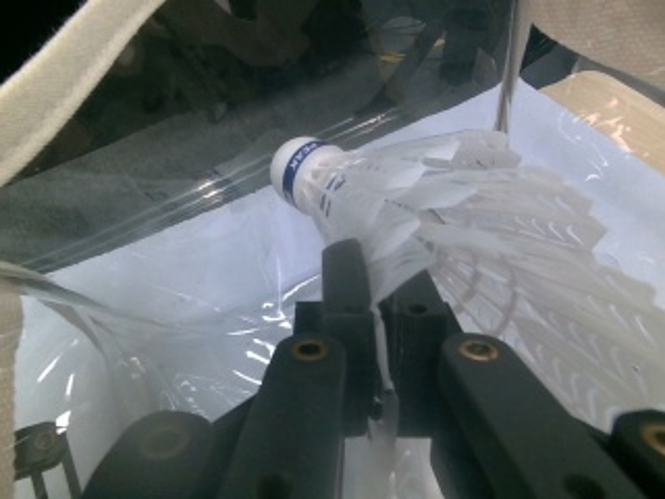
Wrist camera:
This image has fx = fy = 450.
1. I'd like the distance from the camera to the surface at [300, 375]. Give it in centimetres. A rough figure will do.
6 cm
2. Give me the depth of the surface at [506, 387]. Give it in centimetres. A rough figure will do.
6 cm
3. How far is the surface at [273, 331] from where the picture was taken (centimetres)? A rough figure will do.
26 cm
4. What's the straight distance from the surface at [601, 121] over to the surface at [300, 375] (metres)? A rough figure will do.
0.41 m
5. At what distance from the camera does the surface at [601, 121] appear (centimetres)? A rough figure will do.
38 cm
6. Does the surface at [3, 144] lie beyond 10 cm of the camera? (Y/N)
N
